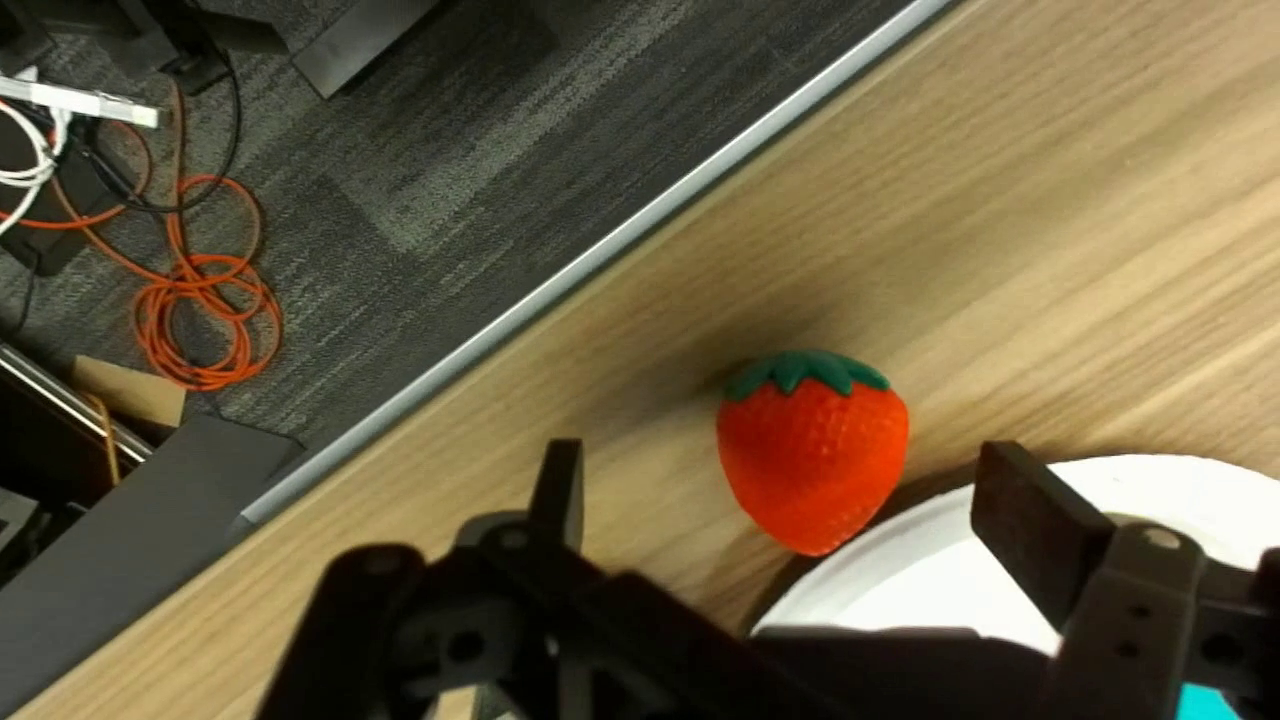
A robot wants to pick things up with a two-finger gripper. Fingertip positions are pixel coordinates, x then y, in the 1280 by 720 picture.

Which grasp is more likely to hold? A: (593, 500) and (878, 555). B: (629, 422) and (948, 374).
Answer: B

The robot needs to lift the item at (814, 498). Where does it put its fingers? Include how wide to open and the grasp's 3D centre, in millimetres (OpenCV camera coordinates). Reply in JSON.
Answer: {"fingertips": [[681, 479], [909, 345]], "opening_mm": 68, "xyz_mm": [39, 13, 192]}

